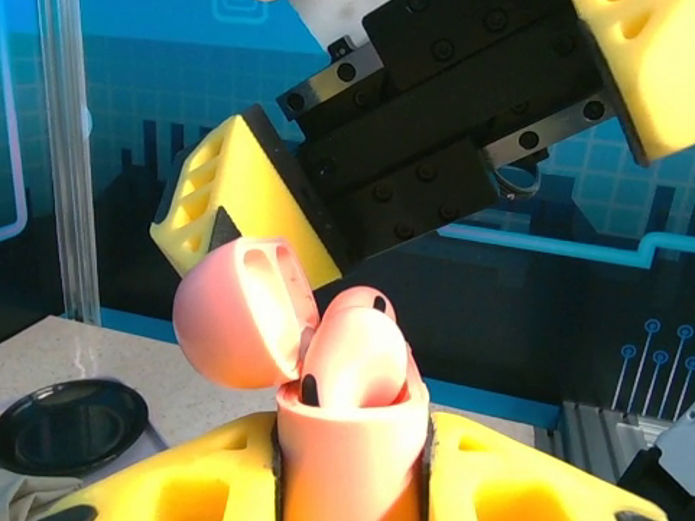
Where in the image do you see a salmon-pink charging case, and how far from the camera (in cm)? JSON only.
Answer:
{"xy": [346, 489], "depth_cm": 7.1}

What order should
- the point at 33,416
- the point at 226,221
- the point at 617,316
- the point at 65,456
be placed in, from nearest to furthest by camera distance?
the point at 226,221 < the point at 65,456 < the point at 33,416 < the point at 617,316

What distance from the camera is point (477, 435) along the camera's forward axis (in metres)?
0.082

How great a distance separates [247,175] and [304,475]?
0.295ft

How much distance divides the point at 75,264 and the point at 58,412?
300 mm

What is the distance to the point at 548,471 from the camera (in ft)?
0.233

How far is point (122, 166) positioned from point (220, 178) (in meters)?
0.741

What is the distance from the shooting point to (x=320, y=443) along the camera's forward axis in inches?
2.80

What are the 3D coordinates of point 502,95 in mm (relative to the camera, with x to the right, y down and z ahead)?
(45, -48, 162)

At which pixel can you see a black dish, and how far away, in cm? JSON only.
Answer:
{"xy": [68, 425], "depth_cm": 60.3}

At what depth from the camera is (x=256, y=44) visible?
2.284ft

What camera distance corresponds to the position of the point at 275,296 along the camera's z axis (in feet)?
0.272

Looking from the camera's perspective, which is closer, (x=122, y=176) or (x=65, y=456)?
(x=65, y=456)

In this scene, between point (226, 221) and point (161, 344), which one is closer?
point (226, 221)

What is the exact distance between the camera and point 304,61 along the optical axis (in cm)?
68.7

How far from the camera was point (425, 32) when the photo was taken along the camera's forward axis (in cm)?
15.6

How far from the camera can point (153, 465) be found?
73 millimetres

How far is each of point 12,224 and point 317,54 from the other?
46.7cm

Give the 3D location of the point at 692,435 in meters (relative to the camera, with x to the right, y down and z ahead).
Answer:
(0.235, 0.119, 0.384)
